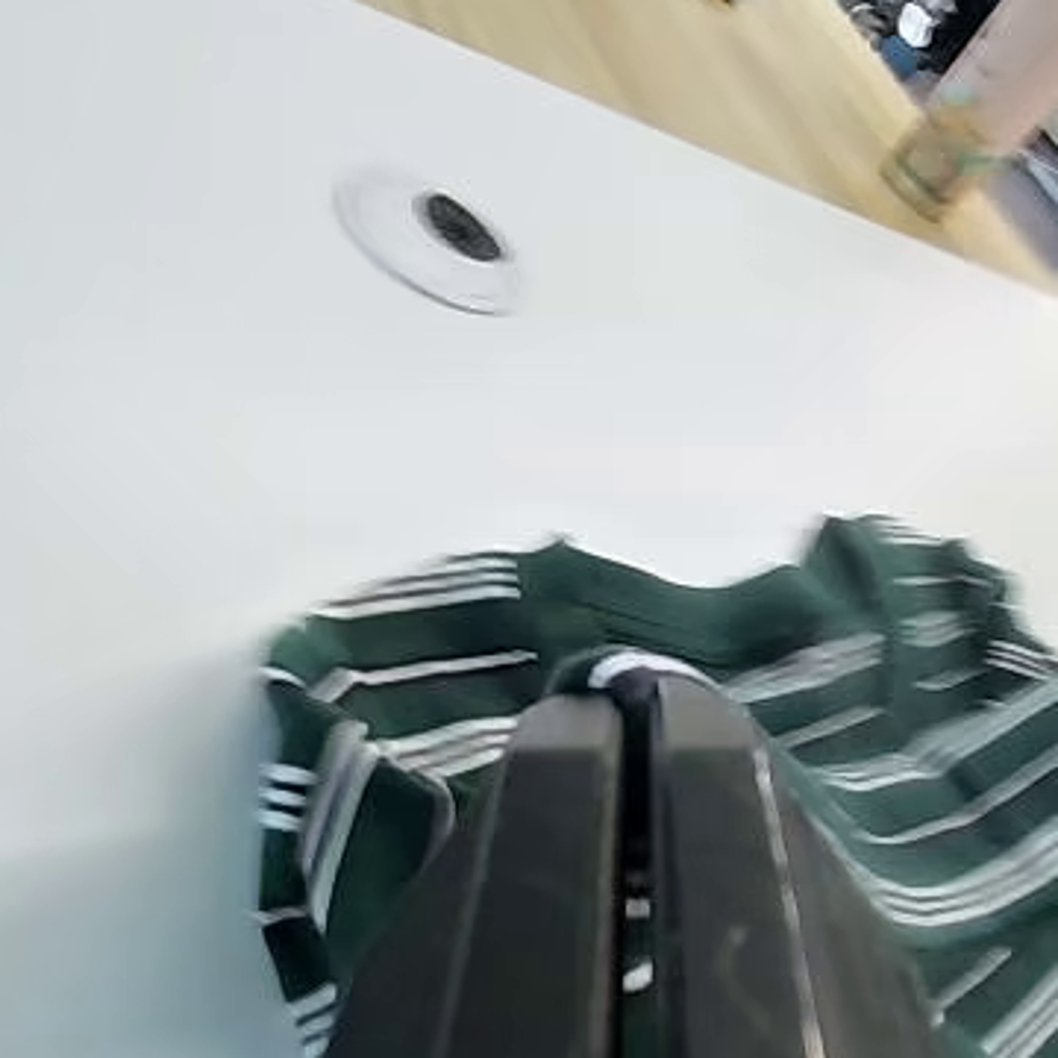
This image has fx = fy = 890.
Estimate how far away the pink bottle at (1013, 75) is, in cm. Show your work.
Actual size: about 7.2 cm
Opposite edges: (977, 39), (1051, 114)
Size in the image = sqrt((1051 - 977)^2 + (114 - 39)^2) = 105 px
Depth = focal length * actual size / size in the image = 890 * 7.2 / 105 = 61.0 cm
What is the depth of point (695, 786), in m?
0.071
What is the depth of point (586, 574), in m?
0.220
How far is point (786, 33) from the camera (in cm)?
68.4
